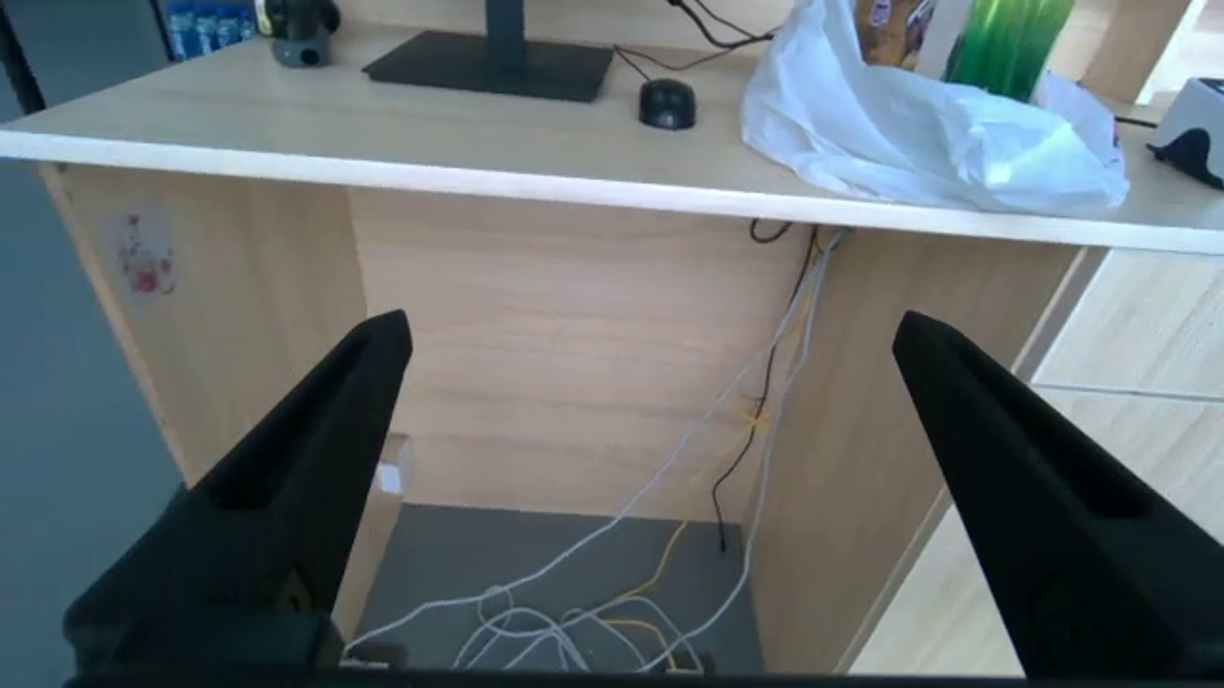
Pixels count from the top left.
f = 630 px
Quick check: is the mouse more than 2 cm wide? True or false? True.
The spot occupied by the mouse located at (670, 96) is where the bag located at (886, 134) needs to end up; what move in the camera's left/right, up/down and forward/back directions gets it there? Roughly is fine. Left: 14 cm, up: 8 cm, forward: 12 cm.
